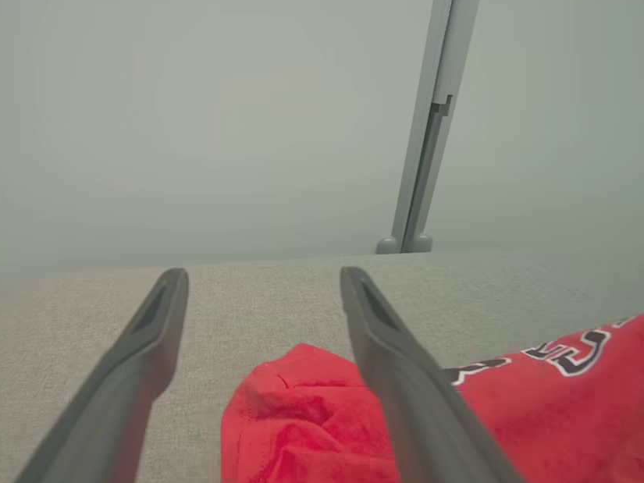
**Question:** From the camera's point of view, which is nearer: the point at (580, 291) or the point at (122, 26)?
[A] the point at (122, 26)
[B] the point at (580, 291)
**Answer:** B

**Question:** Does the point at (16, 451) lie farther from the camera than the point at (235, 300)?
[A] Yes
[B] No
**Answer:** B

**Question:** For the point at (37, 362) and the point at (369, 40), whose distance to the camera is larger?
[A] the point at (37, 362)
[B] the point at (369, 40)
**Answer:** B

